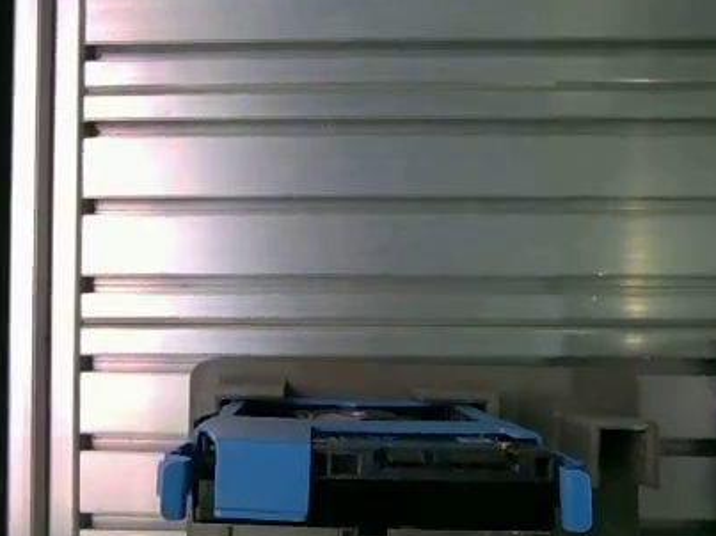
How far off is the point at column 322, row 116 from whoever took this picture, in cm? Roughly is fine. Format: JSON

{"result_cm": 36}

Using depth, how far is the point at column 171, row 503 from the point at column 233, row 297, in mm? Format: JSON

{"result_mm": 176}

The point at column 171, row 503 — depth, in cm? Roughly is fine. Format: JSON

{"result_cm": 18}

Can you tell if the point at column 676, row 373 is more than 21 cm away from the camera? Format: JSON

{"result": true}

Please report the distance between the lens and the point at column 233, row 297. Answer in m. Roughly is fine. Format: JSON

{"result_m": 0.35}

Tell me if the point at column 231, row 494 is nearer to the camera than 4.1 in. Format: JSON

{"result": false}

